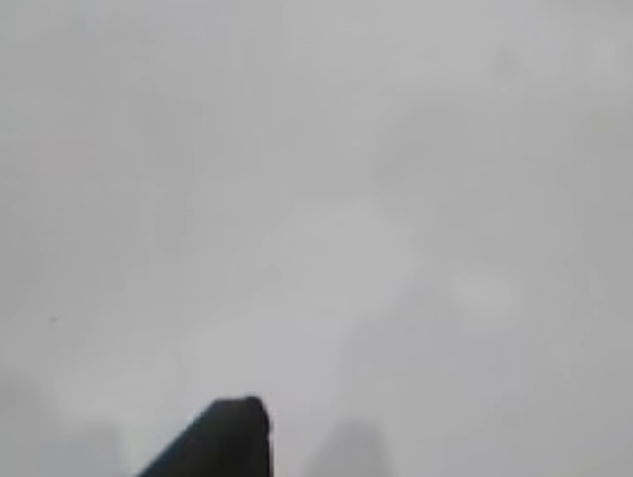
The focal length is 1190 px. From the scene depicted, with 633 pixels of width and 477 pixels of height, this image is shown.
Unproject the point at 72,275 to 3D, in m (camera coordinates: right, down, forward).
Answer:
(-0.046, 0.007, 0.241)

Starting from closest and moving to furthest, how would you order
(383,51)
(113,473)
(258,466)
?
(258,466) → (113,473) → (383,51)

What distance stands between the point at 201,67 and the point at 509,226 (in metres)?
0.075

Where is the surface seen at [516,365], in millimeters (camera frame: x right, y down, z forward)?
(43, 27, 254)

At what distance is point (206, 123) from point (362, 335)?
0.055 m

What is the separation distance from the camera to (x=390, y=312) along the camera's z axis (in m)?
0.252

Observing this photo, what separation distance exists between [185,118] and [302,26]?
34 mm

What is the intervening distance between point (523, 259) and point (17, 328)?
0.105 m

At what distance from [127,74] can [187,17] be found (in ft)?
0.061

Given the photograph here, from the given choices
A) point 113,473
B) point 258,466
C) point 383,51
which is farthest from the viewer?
point 383,51

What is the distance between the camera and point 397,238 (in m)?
0.256

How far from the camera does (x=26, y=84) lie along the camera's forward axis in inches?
9.82

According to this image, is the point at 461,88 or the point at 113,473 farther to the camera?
the point at 461,88

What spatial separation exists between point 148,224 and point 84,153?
0.063ft

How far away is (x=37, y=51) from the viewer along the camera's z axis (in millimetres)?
252

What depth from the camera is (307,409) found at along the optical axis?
0.243 metres

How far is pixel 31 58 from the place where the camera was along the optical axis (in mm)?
251

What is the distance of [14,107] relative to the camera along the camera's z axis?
0.248 metres

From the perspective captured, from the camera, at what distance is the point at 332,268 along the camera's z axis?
25.2 cm

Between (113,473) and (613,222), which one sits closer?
(113,473)

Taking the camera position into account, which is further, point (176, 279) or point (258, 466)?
point (176, 279)

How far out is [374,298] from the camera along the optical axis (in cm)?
25.2

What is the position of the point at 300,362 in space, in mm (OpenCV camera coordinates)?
(-3, 25, 245)
